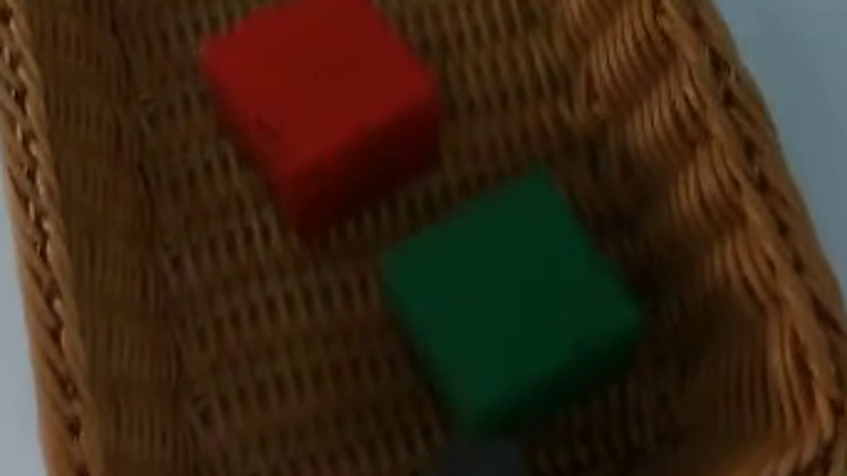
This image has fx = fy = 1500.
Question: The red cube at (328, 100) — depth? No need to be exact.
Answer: 40 cm.

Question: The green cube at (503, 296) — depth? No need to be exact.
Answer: 37 cm.

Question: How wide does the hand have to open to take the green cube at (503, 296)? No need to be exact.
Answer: 5 cm.

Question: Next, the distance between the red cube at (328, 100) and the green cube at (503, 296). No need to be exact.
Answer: 7 cm.

